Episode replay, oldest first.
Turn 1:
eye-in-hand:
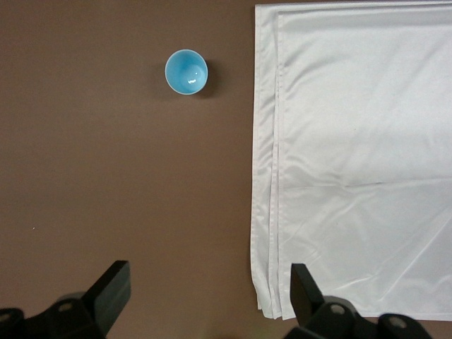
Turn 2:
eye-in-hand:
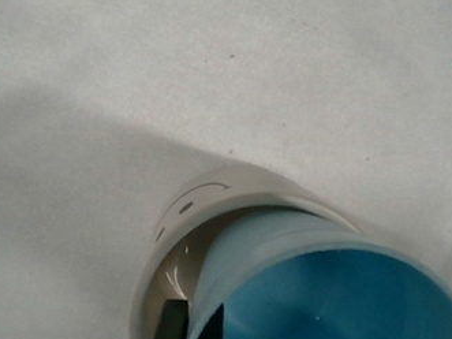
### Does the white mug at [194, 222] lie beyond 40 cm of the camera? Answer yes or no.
no

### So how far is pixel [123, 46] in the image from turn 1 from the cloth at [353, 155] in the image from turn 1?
52.9 cm

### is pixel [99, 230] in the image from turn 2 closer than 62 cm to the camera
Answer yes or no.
yes

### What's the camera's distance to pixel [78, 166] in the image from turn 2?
25.5 cm

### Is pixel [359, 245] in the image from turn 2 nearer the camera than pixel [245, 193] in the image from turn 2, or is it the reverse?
pixel [359, 245] in the image from turn 2

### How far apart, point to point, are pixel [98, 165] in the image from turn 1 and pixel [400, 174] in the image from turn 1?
66.0 cm

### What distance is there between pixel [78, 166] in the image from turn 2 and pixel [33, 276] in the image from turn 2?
6.0 cm

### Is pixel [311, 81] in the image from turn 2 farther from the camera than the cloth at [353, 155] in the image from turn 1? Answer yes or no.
no

